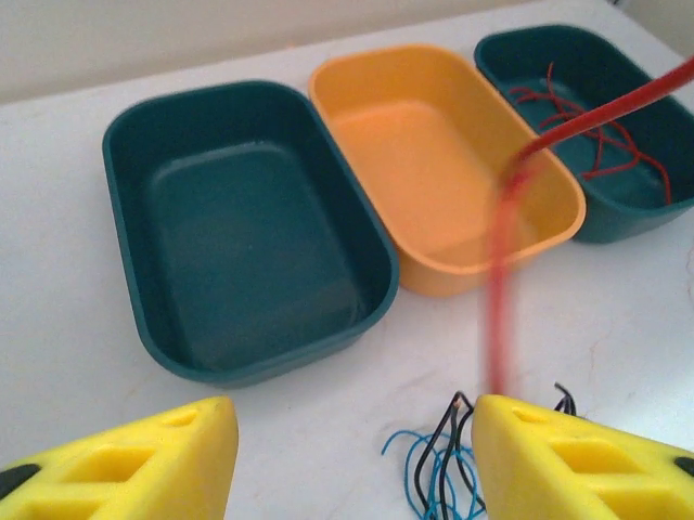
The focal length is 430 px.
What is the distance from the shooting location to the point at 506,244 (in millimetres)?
371

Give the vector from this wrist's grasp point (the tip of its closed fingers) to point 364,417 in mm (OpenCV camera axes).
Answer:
(10, 73, 196)

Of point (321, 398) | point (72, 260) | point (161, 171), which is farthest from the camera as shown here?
point (161, 171)

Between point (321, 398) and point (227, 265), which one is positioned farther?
point (227, 265)

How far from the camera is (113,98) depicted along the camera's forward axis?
42.7 centimetres

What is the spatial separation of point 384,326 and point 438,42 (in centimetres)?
39.2

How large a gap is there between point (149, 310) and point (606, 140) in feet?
1.527

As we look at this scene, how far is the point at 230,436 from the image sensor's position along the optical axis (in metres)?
0.090

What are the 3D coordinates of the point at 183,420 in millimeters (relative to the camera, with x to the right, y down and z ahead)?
(-31, 31, 80)

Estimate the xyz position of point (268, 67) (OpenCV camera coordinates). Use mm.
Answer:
(-88, -214, 474)

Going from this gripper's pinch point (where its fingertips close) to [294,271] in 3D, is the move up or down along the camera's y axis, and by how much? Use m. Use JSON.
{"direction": "up", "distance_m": 0.025}

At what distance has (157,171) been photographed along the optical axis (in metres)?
0.370

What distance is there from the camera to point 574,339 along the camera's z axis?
0.333 meters

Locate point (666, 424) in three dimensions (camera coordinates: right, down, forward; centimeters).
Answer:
(23.0, 11.9, 30.5)

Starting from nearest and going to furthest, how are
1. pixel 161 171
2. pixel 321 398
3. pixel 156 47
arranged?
pixel 321 398, pixel 161 171, pixel 156 47

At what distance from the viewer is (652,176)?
1.400 feet

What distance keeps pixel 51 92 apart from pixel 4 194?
0.138 metres

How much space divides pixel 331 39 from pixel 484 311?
38.7cm

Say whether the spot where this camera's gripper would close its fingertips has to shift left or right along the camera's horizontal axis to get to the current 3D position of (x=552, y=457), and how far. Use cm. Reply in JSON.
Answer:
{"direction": "right", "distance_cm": 3.0}

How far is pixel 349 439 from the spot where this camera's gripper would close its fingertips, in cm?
20.6

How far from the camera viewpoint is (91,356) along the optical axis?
294mm

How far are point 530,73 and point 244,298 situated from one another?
1.340 feet

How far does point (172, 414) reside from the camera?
83 mm

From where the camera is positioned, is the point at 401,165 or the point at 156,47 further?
the point at 156,47

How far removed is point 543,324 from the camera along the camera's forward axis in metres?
0.338

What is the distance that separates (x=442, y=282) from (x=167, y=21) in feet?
1.241

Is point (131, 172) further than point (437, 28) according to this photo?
No
